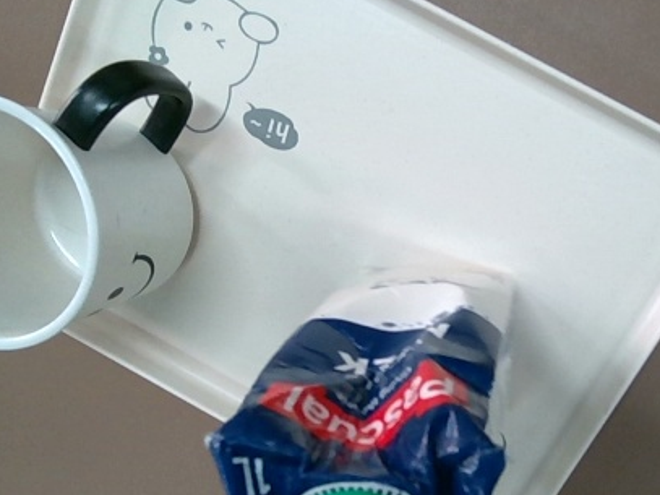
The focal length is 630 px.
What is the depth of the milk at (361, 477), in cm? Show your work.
True span ≈ 5.3 cm
Opposite edges: (221, 477), (500, 477)
Apparent span = 500 - 221 = 279 px
Distance from the camera = focal length · true span / apparent span = 630 · 5.3 / 279 = 12.0 cm
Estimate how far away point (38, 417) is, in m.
0.35
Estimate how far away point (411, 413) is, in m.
0.12
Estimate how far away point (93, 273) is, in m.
0.23
